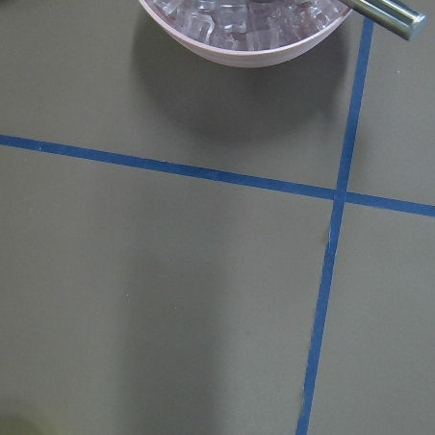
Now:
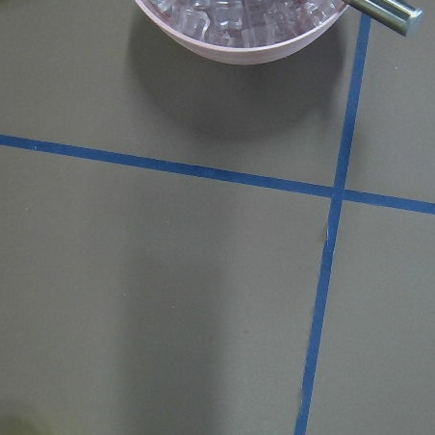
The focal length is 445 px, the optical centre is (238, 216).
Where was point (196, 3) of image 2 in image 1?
[201, 6]
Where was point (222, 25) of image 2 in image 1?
[227, 28]
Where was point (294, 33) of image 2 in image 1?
[298, 36]
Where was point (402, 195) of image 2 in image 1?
[404, 198]
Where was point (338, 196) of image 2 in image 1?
[340, 199]
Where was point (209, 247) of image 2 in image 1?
[212, 248]
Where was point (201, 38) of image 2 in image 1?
[206, 40]
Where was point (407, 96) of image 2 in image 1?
[409, 100]
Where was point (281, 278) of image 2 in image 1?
[283, 280]
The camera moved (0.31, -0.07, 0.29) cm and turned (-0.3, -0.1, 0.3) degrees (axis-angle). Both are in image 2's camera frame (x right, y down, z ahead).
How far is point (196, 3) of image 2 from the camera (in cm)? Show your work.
Match in image 1: (201, 6)
Lens distortion: small
Corrected for the turn = (201, 6) rotated by (0.3, 0.1, -0.3) degrees = (201, 3)
Disparity in x = 201 - 196 = 5 px, too small to triangulate
Depth ≈ 37.6 cm
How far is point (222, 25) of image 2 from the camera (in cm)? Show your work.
Match in image 1: (227, 28)
Lens distortion: small
Corrected for the turn = (227, 28) rotated by (0.3, 0.1, -0.3) degrees = (227, 25)
Disparity in x = 227 - 222 = 5 px, too small to triangulate
Depth ≈ 37.3 cm
